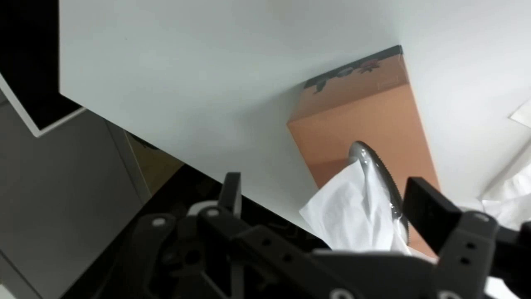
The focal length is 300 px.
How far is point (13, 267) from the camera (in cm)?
114.5
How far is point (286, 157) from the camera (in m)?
0.475
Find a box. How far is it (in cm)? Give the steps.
Location: (356, 106)
Endpoints: (299, 149), (419, 116)
Apparent size = √((419 - 299)² + (149 - 116)²) = 124 px
True size ≈ 11.0 cm
Distance from the camera = focal length · true size / apparent size = 300 · 11.0 / 124 = 26.6 cm
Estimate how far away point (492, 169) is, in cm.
39.2
